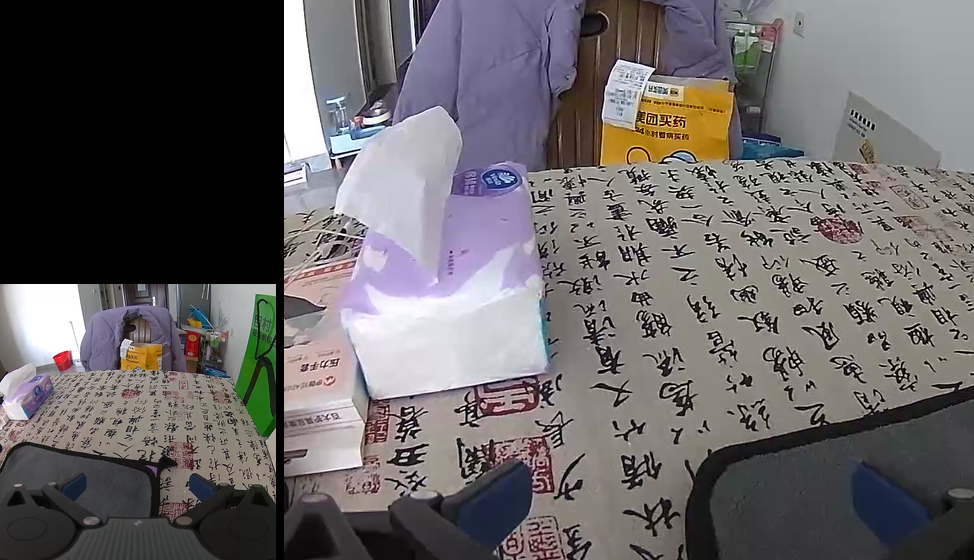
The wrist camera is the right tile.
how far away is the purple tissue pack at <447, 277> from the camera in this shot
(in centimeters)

Looks like 22.7cm.

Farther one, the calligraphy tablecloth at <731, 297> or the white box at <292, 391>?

The calligraphy tablecloth, by depth.

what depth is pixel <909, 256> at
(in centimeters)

Close to 37.2cm.

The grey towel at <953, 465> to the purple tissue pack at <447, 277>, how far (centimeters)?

It's about 26.9cm.

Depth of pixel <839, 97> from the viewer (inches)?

Estimated at 56.7in.

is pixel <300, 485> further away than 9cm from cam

Yes.

